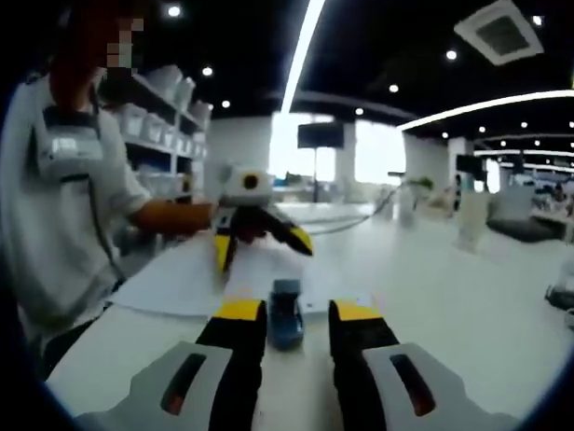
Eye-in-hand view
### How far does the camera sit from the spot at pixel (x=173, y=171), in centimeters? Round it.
219

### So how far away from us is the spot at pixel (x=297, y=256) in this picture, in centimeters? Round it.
34

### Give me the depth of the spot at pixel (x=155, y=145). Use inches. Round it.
64

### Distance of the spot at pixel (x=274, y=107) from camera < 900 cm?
Yes

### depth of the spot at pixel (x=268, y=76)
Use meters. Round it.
3.16

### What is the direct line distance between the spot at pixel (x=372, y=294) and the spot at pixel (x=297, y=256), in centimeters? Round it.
16

